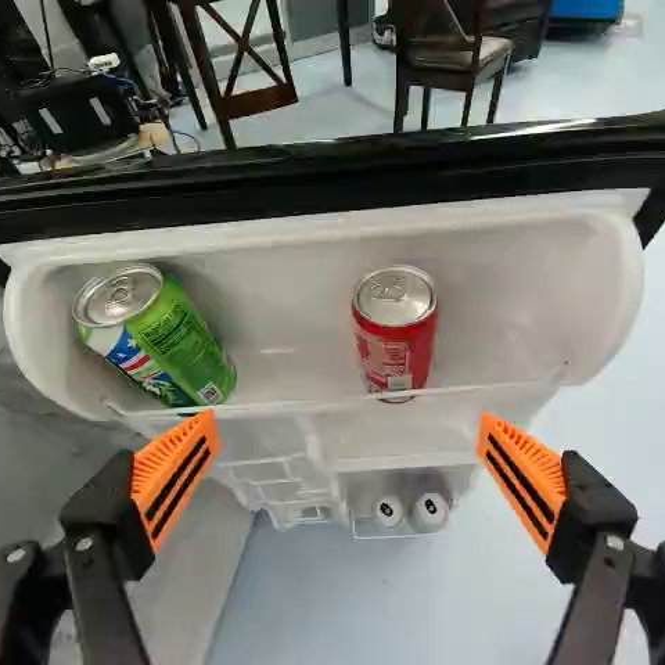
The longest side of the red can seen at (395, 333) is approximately 0.089 metres.
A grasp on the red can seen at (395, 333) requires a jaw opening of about 0.050 metres.
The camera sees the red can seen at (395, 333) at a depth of 0.199 metres.
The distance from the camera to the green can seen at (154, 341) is 0.201 metres.
